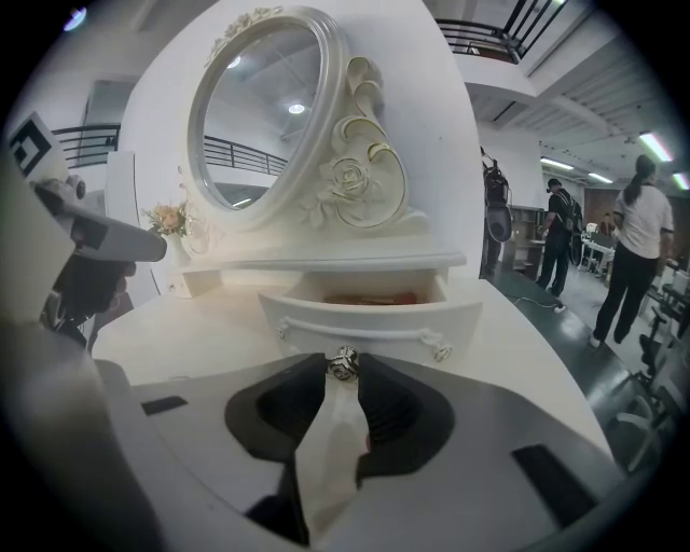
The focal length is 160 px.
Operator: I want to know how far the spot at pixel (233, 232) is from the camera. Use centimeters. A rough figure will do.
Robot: about 36 cm
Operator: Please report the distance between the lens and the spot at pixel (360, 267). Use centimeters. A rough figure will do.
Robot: about 15 cm
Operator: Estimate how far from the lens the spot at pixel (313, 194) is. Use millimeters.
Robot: about 271 mm
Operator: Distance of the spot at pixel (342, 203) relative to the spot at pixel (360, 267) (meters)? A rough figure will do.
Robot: about 0.16 m
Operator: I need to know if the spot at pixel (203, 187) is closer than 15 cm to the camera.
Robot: nope
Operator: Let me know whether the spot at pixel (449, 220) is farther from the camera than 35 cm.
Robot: nope
